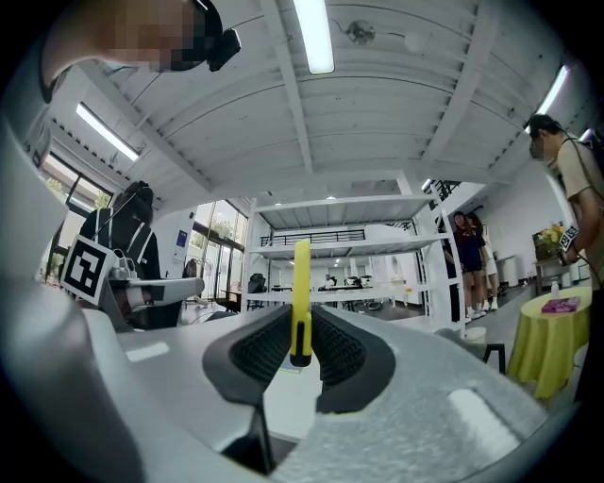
The spot at pixel (299, 157) vs the spot at pixel (211, 185), which is nearer the lens?
Answer:
the spot at pixel (299, 157)
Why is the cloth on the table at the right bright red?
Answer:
It isn't red; the cloth on that table is yellow-green.
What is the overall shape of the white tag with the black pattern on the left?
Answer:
Square
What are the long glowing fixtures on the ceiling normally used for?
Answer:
Lighting the room
Distance between the spot at pixel (299, 157) and the thin yellow strip at pixel (302, 301) please
Answer:
I get 2.15 metres.
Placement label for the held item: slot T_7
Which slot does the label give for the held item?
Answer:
T_7
